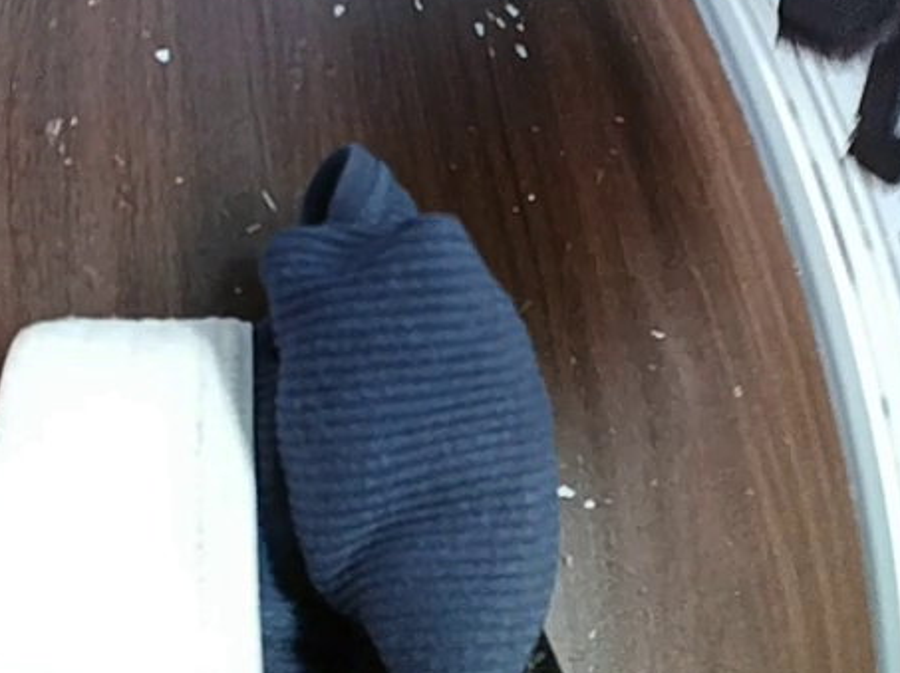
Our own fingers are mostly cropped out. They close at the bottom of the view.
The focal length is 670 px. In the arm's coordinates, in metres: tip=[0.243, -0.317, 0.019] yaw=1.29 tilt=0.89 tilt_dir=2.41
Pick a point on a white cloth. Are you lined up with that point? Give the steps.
White cloth: pixel (118, 594)
Spot straight below the gripper: (403, 637)
Gap right in the picture ≈ -0.051 m
Gap up in the picture ≈ 0.009 m
Picture right, in the arm's axes = (cos(yaw), sin(yaw)) = (cos(1.29), sin(1.29)) = (0.277, 0.961)
Picture up, in the arm's axes = (-sin(yaw), cos(yaw)) = (-0.961, 0.277)
Move = gap right × picture right + gap up × picture up = -0.051 × (0.277, 0.961) + 0.009 × (-0.961, 0.277) = (-0.023, -0.047) m
Target = tip + move = (0.243, -0.317) + (-0.023, -0.047) = (0.220, -0.364) m
Distance to move = √((-0.023)² + (-0.047)²) = 0.052 m
Lined up (within 0.02 m)? 0.052 ≥ 0.02, so no
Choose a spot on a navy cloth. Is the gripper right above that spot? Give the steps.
Navy cloth: pixel (408, 465)
Spot straight below the gripper: (403, 637)
Gap right in the picture ≈ -0.019 m
Gap up in the picture ≈ 0.027 m
Picture right, in the arm's axes = (cos(yaw), sin(yaw)) = (cos(1.29), sin(1.29)) = (0.277, 0.961)
Picture up, in the arm's axes = (-sin(yaw), cos(yaw)) = (-0.961, 0.277)
Move = gap right × picture right + gap up × picture up = -0.019 × (0.277, 0.961) + 0.027 × (-0.961, 0.277) = (-0.031, -0.011) m
Target = tip + move = (0.243, -0.317) + (-0.031, -0.011) = (0.212, -0.328) m
Distance to move = √((-0.031)² + (-0.011)²) = 0.033 m
Lined up (within 0.02 m)? 0.033 ≥ 0.02, so no
